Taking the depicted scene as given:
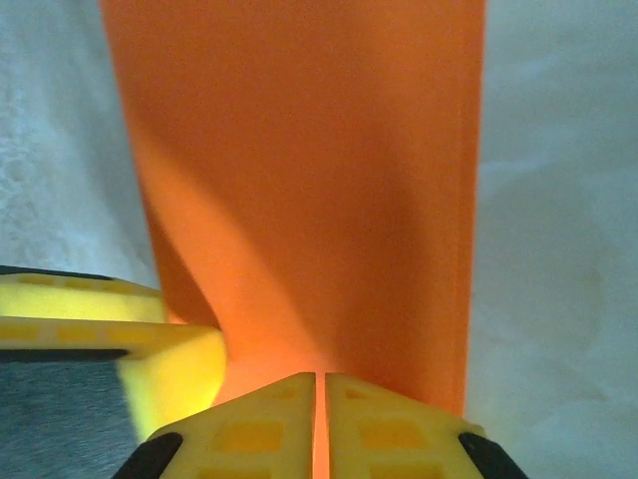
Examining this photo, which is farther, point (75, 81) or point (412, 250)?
point (75, 81)

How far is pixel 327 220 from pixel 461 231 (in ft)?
0.093

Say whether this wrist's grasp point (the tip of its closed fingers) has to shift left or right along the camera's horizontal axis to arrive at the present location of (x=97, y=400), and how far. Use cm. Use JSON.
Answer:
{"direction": "left", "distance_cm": 4.6}

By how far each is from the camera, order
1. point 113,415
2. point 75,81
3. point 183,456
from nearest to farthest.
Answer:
point 183,456, point 113,415, point 75,81

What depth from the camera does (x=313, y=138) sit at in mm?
80

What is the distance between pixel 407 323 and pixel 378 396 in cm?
1.5

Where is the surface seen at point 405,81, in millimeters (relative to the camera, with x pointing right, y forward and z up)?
(14, 63, 26)

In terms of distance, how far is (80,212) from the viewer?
0.650 ft

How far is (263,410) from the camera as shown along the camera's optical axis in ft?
0.234

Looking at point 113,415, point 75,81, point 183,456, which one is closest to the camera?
point 183,456

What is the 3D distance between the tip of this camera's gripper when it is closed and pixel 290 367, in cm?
1.2

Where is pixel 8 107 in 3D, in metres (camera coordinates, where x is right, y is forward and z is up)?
(-0.189, 0.236, 0.083)

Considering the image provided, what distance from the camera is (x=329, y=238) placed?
0.273ft

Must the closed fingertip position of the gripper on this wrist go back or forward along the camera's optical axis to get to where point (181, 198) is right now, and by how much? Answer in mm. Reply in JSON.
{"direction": "forward", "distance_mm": 26}

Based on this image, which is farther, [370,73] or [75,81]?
[75,81]

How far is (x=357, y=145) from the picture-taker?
0.073m

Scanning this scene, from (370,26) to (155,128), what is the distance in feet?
0.265

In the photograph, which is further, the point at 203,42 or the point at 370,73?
the point at 203,42

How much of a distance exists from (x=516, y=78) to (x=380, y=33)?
0.076 ft

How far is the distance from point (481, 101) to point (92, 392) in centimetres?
9.0

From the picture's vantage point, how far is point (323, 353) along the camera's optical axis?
93mm

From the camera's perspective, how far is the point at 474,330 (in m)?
0.068

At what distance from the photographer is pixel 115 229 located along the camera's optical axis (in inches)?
6.73

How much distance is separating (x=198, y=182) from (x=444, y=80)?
7.5 centimetres

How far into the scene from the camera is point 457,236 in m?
0.065

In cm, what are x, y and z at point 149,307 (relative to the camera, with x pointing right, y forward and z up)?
(-5.9, 13.5, -2.2)

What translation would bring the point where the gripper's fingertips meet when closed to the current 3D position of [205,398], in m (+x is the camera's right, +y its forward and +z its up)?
(-0.032, 0.015, -0.008)
